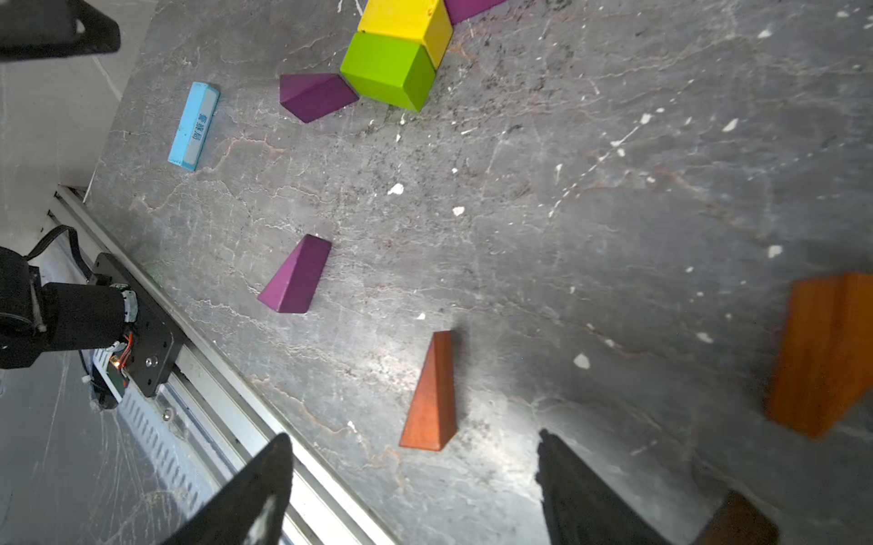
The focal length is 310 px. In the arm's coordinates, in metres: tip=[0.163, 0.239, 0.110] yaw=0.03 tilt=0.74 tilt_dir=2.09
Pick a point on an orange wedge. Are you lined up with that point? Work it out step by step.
Orange wedge: pixel (433, 392)
Going straight down, the gripper lands at: (487, 390)
Error right in the picture ≈ -0.024 m
Error up in the picture ≈ 0.003 m
Picture right, in the arm's axes = (cos(yaw), sin(yaw)) = (cos(0.03), sin(0.03)) = (1.000, 0.030)
Picture up, in the arm's axes = (-sin(yaw), cos(yaw)) = (-0.030, 1.000)
Move = error right * picture right + error up * picture up = -0.024 * (1.000, 0.030) + 0.003 * (-0.030, 1.000) = (-0.024, 0.002) m
New position = tip + move = (0.163, 0.239) + (-0.024, 0.002) = (0.139, 0.241) m
Length of the move = sqrt((-0.024)^2 + 0.002^2) = 0.024 m
Lined up (within 0.02 m)? 0.024 >= 0.02, so no
